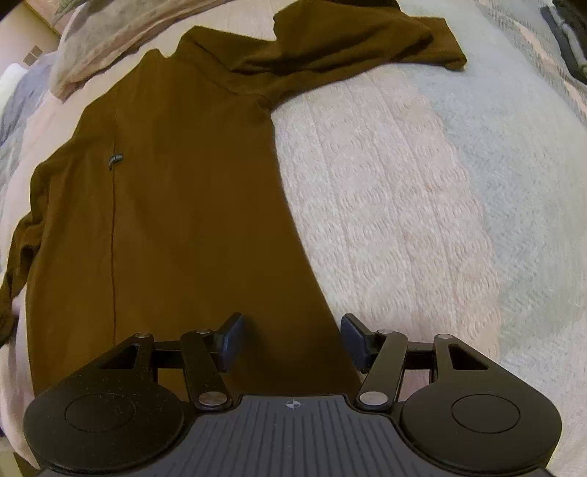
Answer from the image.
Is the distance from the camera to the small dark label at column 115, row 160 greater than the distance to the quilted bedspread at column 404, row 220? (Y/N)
Y
